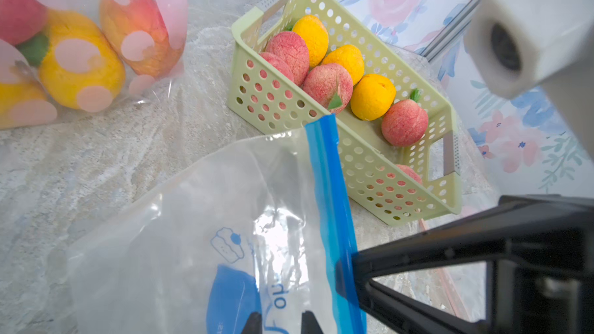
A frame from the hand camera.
Prompt: Suppose the bag near (161, 313) and a cup placed at the exact middle of the image trade positions. Which way does the cup travel, right or left?
Response: left

Prompt: Does the right side of the frame lie nearer to the bag near (161, 313) than the left side does?
Response: no

